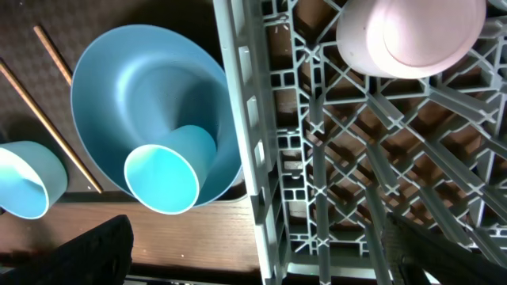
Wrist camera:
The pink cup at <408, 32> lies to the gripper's right.
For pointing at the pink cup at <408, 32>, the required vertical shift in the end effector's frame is up.
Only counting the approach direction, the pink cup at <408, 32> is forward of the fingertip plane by 79 millimeters.
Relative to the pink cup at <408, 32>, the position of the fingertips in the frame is lower.
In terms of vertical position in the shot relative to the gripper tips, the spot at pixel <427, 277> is further down.
